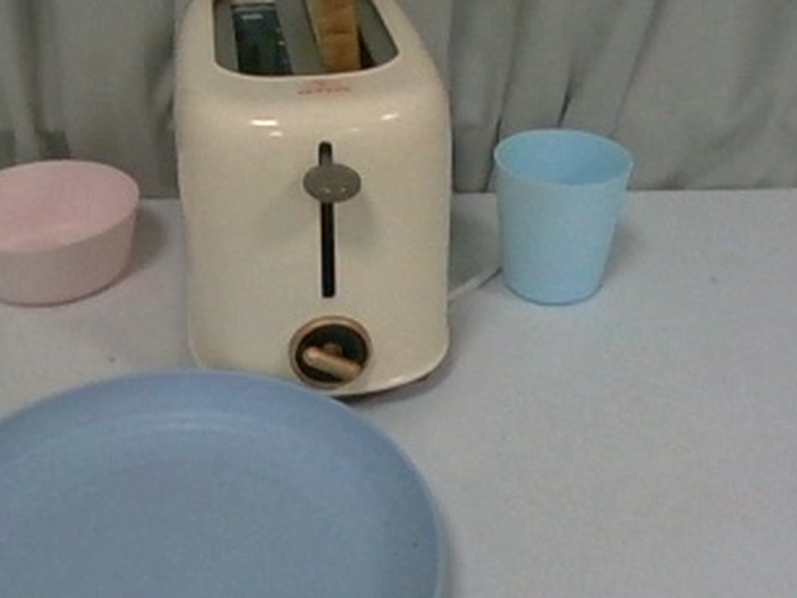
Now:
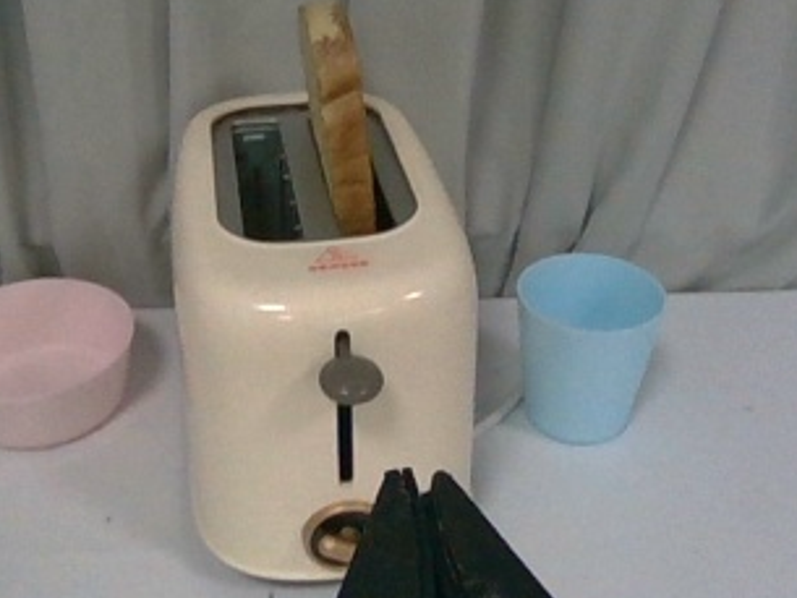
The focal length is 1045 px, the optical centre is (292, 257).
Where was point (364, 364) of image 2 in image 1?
[344, 169]
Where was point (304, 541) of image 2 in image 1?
[290, 354]
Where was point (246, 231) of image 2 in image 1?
[242, 70]
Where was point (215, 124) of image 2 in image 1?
[216, 0]
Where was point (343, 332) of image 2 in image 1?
[326, 144]
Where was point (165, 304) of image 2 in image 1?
[169, 187]
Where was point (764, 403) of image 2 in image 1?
[728, 276]
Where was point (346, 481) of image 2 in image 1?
[329, 296]
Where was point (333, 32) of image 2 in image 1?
out of view
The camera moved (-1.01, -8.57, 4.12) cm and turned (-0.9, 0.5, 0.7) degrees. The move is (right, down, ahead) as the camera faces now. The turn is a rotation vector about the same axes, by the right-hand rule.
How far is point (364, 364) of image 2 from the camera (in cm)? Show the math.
Match in image 1: (344, 169)
Lens distortion: small
Corrected for the turn = (344, 169) rotated by (0.9, -0.5, -0.7) degrees = (334, 152)
Parallax in y = 152 − 364 = -212 px
Pixels from centre = 152 − 257 = -105 px
Depth = (focal length × move down − pixels from centre × move ahead) / parallax = (1045 × (-8.57) − (-105) × 4.12) / (-212) = (-8955.65 − (-432.6)) / (-212) = -8523.05 / (-212) = 40.2 cm
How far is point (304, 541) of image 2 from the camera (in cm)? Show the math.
Match in image 1: (290, 354)
Lens distortion: small
Corrected for the turn = (290, 354) rotated by (0.9, -0.5, -0.7) degrees = (282, 338)
Parallax in y = 338 − 541 = -203 px
Pixels from centre = 338 − 257 = 81 px
Depth = (focal length × move down − pixels from centre × move ahead) / parallax = (1045 × (-8.57) − 81 × 4.12) / (-203) = (-8955.65 − 333.72) / (-203) = -9289.37 / (-203) = 45.8 cm
